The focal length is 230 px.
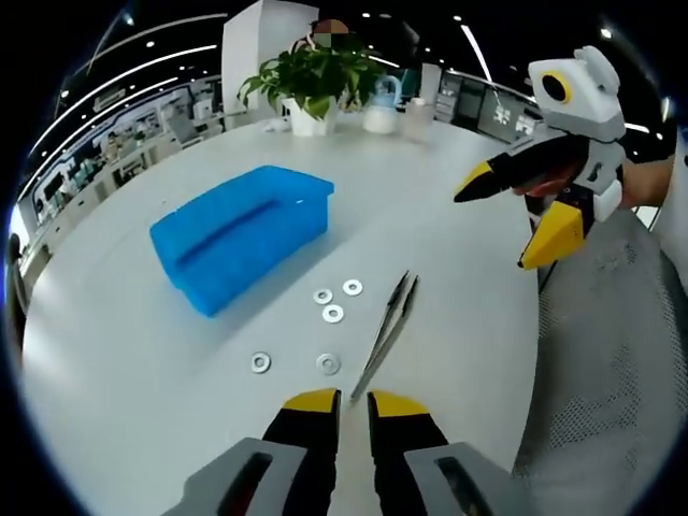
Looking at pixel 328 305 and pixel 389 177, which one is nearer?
pixel 328 305

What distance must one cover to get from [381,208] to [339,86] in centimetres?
43.2

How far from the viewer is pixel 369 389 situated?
137mm

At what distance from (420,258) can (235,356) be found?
0.626 feet

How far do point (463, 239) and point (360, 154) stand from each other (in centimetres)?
31.7

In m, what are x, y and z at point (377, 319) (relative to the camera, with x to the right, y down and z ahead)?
(0.017, 0.032, 0.174)

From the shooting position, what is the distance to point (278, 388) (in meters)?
0.132

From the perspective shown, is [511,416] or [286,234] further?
[286,234]

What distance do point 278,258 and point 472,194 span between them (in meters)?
0.187

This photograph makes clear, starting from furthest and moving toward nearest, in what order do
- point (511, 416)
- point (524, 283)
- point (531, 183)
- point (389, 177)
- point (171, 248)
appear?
point (389, 177), point (524, 283), point (171, 248), point (531, 183), point (511, 416)

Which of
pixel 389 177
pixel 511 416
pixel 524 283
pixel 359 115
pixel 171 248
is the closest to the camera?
pixel 511 416

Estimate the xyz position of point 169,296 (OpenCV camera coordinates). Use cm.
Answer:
(-18.8, 1.8, 17.2)

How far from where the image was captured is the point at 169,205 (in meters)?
0.292

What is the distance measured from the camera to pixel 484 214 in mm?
306

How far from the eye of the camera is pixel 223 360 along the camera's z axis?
140 mm

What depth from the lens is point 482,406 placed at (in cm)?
12.6

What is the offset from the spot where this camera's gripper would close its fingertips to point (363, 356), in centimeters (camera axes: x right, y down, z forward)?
(0.2, -0.4, 3.8)

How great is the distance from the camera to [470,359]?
0.152m

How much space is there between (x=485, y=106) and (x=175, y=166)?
6060mm

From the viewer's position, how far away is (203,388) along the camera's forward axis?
0.123 meters

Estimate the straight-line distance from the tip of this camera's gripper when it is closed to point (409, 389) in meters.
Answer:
0.043

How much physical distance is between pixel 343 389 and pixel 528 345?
0.553 feet

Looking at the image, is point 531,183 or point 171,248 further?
point 171,248

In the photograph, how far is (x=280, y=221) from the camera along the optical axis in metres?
0.179

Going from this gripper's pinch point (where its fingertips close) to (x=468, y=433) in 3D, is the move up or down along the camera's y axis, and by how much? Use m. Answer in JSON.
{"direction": "down", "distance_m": 0.047}

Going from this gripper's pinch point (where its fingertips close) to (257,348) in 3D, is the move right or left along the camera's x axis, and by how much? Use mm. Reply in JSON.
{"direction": "left", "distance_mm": 76}

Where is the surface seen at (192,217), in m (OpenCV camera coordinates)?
(-0.180, -0.067, 0.198)
